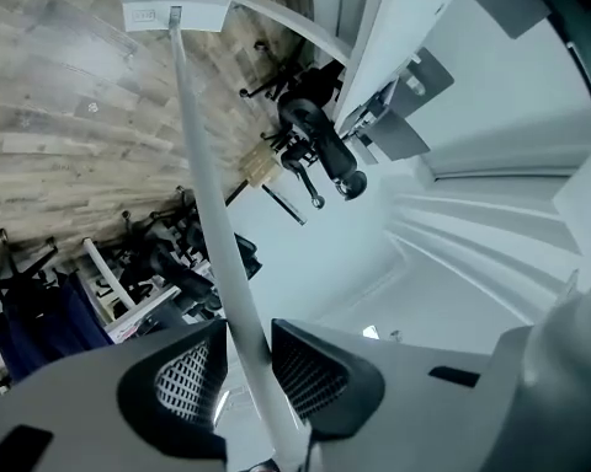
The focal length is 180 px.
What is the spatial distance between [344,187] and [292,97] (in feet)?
2.290

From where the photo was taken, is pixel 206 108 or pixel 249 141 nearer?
pixel 206 108

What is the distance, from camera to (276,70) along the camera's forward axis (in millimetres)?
1207

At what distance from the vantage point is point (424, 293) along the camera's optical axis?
2590 millimetres

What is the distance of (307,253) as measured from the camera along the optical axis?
10.534 feet

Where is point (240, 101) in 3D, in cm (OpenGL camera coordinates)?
(-39.7, 109.2, -123.6)

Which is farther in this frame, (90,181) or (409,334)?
(409,334)

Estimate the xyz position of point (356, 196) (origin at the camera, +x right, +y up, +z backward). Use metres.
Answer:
(0.415, 0.265, -1.242)

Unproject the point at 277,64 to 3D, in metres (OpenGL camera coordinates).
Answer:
(-0.066, 1.204, -1.012)

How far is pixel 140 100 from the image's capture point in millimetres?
574

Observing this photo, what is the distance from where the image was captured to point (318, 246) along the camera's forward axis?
316.8 cm

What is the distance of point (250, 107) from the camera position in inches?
55.78

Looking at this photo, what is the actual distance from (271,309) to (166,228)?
2546mm

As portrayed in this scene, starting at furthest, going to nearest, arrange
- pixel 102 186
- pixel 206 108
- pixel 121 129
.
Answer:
1. pixel 206 108
2. pixel 102 186
3. pixel 121 129

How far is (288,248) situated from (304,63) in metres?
2.618

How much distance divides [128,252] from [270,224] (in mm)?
2172

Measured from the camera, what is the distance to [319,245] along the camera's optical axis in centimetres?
316.3

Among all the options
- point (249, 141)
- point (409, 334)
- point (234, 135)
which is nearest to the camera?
point (234, 135)

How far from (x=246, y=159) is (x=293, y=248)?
5.485 ft

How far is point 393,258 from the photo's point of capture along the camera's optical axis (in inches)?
123.63

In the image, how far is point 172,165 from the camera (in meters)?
1.216

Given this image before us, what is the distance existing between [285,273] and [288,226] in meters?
0.863

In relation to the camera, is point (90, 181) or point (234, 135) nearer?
point (90, 181)
